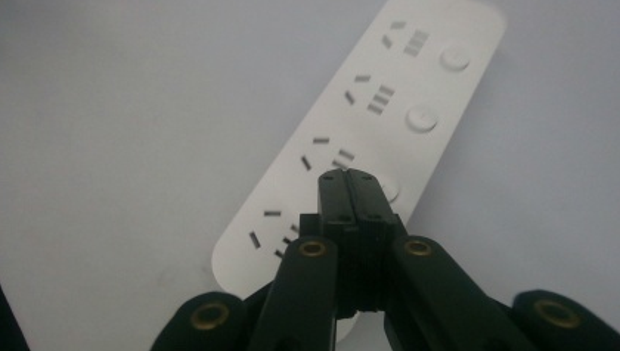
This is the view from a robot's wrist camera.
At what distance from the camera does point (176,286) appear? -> Approximately 16.1 centimetres.
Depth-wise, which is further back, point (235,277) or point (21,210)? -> Point (21,210) is further.
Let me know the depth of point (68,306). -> The camera is 15.9 centimetres from point (68,306).
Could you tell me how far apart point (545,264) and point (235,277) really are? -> Roughly 15.1 centimetres.
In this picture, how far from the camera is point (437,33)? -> Roughly 17.6 centimetres.
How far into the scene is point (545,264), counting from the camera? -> Depth: 16.0 centimetres.
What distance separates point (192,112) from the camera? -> Somewhere near 19.9 centimetres.
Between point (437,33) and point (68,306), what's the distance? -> approx 24.0 centimetres
